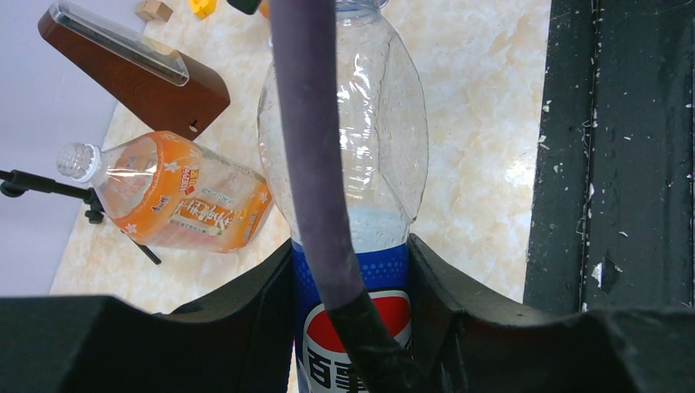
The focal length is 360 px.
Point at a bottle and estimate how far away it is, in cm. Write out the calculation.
Location: (184, 200)
Edges: (66, 146), (253, 233)
Span in pixels = √((253 - 66)² + (233 - 146)²) = 206 px
Real span ≈ 18.9 cm
Depth = focal length × real span / span in pixels = 360 × 18.9 / 206 = 33.0 cm
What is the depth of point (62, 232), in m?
0.597
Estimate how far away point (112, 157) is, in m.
0.285
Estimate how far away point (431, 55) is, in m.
0.382
